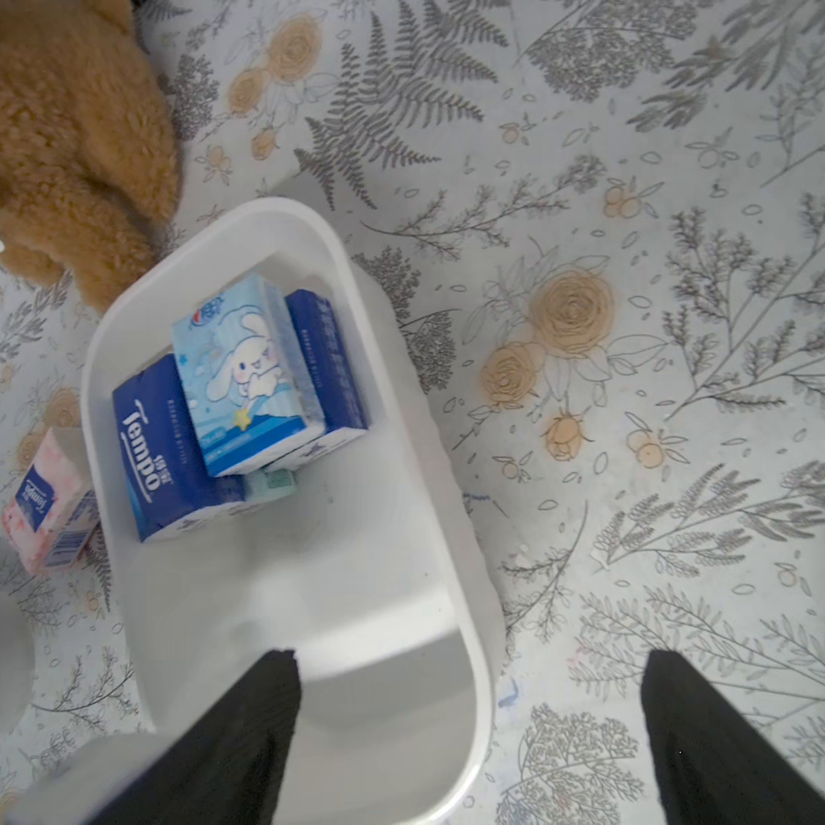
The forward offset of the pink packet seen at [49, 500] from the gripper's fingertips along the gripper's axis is 17.1 centimetres.
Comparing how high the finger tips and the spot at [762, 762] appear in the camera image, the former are higher.
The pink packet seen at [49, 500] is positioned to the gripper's left.
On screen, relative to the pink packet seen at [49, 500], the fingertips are lower.
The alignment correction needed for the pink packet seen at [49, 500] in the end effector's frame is 26.5 centimetres left and 8.7 centimetres down.
